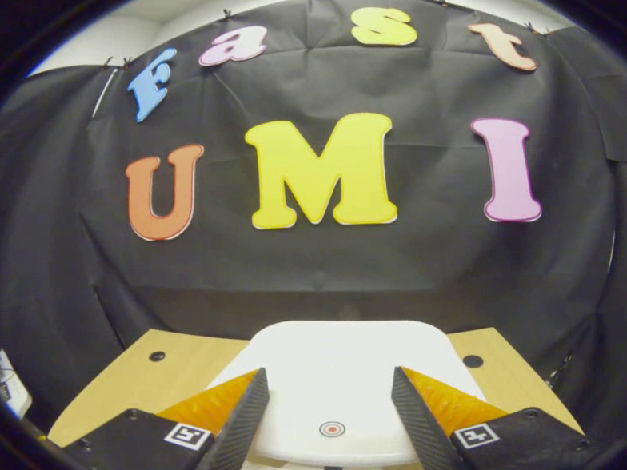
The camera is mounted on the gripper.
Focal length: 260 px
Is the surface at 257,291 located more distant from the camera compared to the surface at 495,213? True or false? True.
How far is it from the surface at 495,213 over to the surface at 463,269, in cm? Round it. 18 centimeters
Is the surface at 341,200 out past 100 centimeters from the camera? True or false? False.
